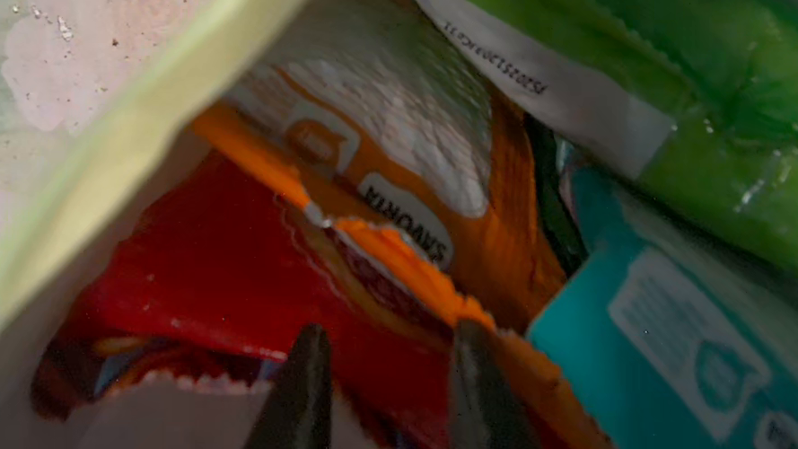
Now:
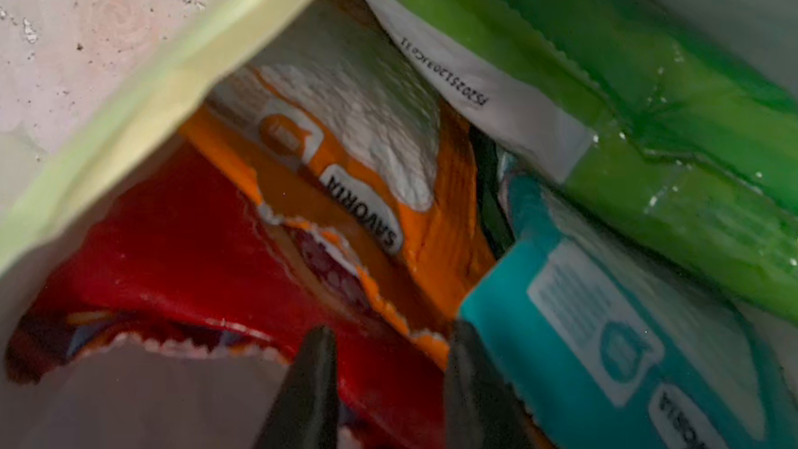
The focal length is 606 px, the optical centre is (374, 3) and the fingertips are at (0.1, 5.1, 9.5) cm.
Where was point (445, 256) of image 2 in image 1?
[504, 266]
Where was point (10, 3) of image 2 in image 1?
[43, 1]
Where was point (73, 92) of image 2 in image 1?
[111, 88]
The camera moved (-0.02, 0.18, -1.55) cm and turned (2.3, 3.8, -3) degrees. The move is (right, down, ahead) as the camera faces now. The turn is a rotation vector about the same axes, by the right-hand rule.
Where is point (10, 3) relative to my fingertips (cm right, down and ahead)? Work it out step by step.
Same point in image 1: (43, 1)
Lens distortion: small
Without the rotation = (43, 1) rotated by (-2.3, -3.8, 3) degrees = (-11, 7)
Shift in x = -11 − 10 = -21 px
Pixels from centre = -11 − 374 = -385 px
Depth = (focal length × move right − pixels from centre × move ahead) / shift = (606 × (-0.02) − (-385) × (-1.55)) / (-21) = (-12.12 − 596.75) / (-21) = -608.87 / (-21) = 29.0 cm
Right of the camera = (x − centre x) × depth / focal length = (10 − 374) × 29.0 / 606 = -17.4 cm
Down from the camera = (y − centre y) × depth / focal length = (3 − 3) × 29.0 / 606 = 0.0 cm
From the fingertips = (right, down, depth) − fingertips = (-17.4, 0.0, 29.0) − (0.1, 5.1, 9.5) = (-17.5, -5.1, 19.5) cm
Between the fingers? no
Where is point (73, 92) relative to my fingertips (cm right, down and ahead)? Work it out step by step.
Same point in image 1: (111, 88)
Lens distortion: small
Without the rotation = (111, 88) rotated by (-2.3, -3.8, 3) degrees = (55, 101)
Shift in x = 55 − 73 = -18 px
Pixels from centre = 55 − 374 = -319 px
Depth = (focal length × move right − pixels from centre × move ahead) / shift = (606 × (-0.02) − (-319) × (-1.55)) / (-18) = (-12.12 − 494.45) / (-18) = -506.57 / (-18) = 28.1 cm
Right of the camera ≈ -14.0 cm
Down from the camera ≈ 3.8 cm
From the fingertips = (right, down, depth) − fingertips = (-14.0, 3.8, 28.1) − (0.1, 5.1, 9.5) = (-14.1, -1.3, 18.6) cm
Between the fingers? no
